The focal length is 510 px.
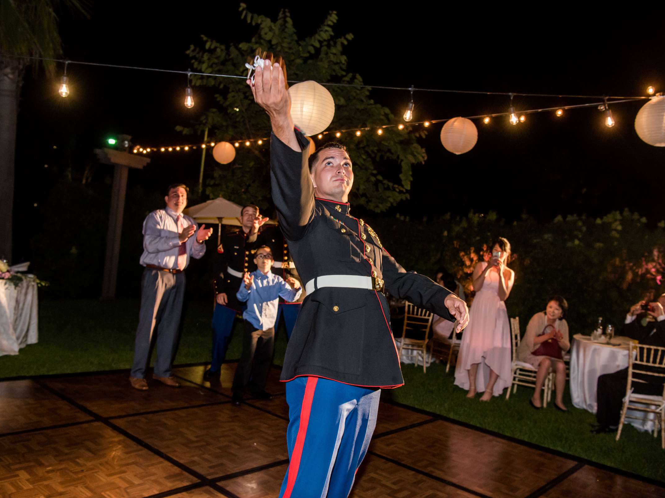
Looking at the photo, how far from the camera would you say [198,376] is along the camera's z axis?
5.00 m

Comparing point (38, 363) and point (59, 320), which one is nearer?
point (38, 363)

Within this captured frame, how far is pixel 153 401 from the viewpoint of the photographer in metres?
4.09

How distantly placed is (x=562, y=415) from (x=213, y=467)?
139 inches

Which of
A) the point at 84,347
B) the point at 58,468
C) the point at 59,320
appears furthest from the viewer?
the point at 59,320

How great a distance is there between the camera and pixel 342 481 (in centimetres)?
163

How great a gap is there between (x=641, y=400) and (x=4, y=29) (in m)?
7.75

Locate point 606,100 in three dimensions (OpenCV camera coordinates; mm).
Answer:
(2521, -1371, 4661)

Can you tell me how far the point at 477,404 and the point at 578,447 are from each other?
1.12 meters

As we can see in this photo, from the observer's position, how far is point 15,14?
19.7ft

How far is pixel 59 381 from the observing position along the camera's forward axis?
4409 millimetres

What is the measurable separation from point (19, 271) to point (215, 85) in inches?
175

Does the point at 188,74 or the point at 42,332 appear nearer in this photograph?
the point at 188,74

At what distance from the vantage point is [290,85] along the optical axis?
7.59m

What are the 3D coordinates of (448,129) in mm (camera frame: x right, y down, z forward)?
(1235, -1272, 5385)

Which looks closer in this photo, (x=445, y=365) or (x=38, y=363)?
(x=38, y=363)

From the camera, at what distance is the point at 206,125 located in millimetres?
8901

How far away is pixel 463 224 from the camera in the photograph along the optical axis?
8279 millimetres

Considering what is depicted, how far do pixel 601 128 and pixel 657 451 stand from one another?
10.1 meters

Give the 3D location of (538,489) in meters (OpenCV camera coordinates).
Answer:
(1.23, 1.44, 3.03)

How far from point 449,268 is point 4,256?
729 cm

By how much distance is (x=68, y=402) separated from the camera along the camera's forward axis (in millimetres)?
3870

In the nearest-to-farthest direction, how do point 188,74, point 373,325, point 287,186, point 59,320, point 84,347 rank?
1. point 287,186
2. point 373,325
3. point 188,74
4. point 84,347
5. point 59,320
